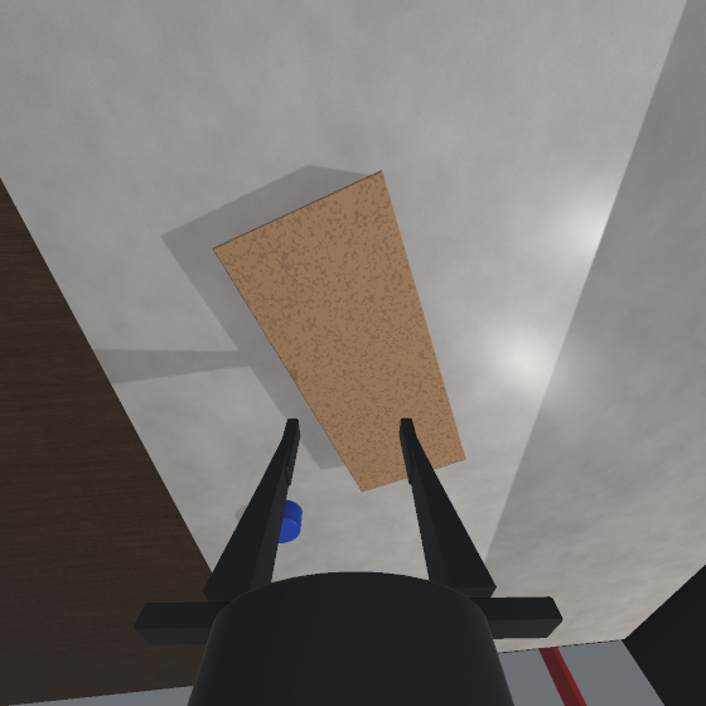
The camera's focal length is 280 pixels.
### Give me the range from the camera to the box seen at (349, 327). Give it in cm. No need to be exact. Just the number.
19

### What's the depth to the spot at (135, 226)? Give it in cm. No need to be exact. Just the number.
18

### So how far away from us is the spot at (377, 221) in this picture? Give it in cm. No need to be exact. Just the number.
16

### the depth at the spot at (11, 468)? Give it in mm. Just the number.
1432

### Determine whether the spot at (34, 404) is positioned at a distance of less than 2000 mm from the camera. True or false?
True

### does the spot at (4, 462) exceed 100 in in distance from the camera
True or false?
False

